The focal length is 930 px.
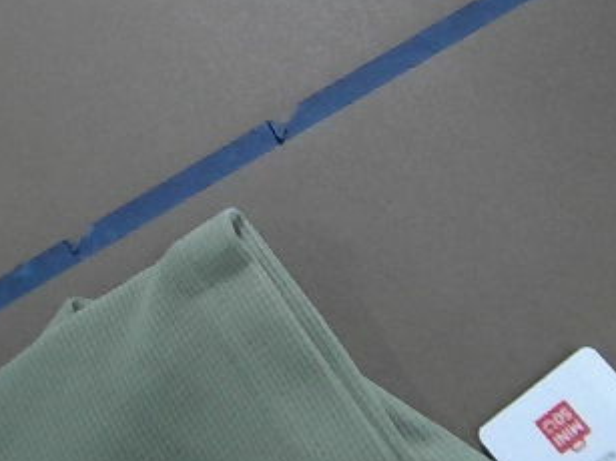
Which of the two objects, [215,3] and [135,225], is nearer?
[135,225]

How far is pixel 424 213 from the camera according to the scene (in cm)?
29.2

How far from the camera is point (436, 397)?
10.71 inches

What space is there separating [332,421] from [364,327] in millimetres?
31

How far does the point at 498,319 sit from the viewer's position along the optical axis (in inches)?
10.96

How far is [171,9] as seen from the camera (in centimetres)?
32.9

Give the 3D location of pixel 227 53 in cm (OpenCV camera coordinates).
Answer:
(-2.8, -6.2, 31.9)

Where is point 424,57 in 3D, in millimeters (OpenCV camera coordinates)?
(38, -58, 311)

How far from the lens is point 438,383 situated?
0.274 metres

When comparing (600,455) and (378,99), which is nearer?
(600,455)

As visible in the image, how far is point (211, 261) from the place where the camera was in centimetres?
28.2

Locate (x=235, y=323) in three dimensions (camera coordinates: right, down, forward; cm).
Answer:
(-2.2, 2.8, 27.8)

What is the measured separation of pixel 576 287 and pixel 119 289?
0.136 metres

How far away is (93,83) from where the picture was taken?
0.321 metres

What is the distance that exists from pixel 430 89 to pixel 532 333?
3.36 inches

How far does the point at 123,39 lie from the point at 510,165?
0.141 meters

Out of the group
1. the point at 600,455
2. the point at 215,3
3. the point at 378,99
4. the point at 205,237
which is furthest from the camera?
the point at 215,3

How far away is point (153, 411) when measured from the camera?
273 mm

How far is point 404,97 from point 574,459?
0.397 feet

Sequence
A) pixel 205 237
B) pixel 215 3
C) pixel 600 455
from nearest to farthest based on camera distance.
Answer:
pixel 600 455 → pixel 205 237 → pixel 215 3

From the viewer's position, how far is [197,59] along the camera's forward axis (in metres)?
0.320

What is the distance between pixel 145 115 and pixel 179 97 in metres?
0.013

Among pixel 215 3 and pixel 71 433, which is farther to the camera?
pixel 215 3
